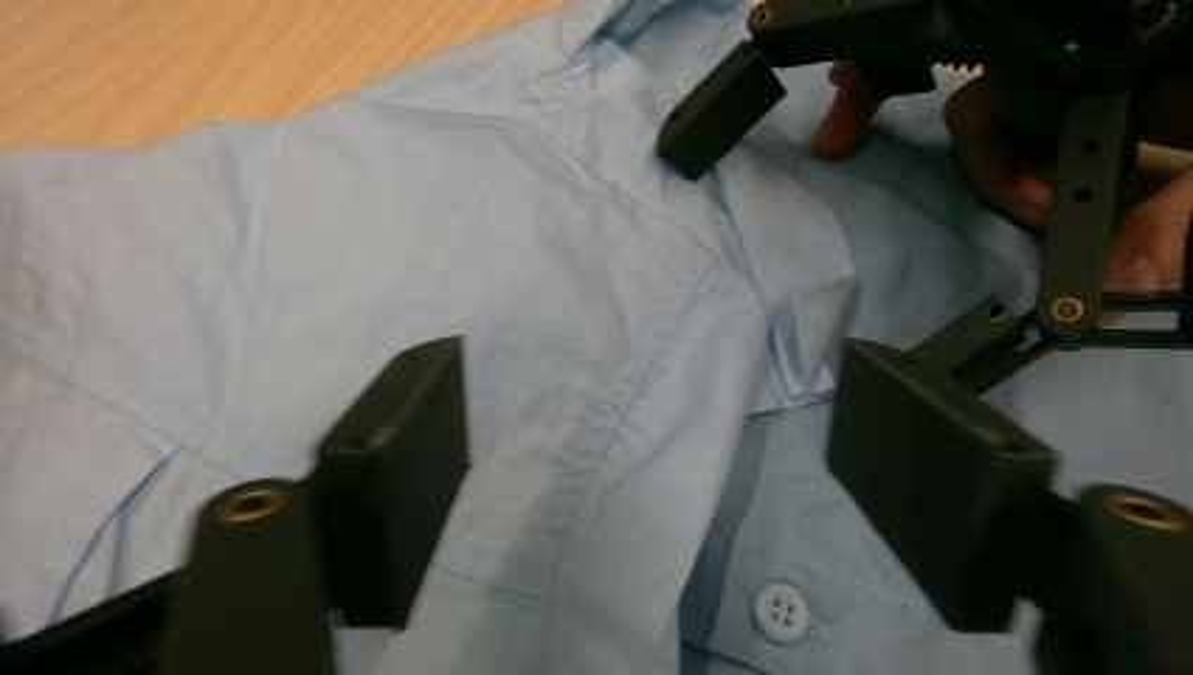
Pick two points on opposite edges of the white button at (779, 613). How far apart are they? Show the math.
Physical span: about 1.1 cm
Opposite edges: (755, 613), (808, 613)
Apparent span = 808 - 755 = 53 px
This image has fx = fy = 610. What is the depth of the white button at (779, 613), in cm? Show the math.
Depth = focal length * physical span / apparent span = 610 * 1.1 / 53 = 12.7 cm
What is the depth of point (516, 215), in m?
0.183
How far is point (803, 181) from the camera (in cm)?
21.1
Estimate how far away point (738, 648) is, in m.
0.124
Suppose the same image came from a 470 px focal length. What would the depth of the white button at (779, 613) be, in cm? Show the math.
Depth = focal length * physical span / apparent span = 470 * 1.1 / 53 = 9.8 cm
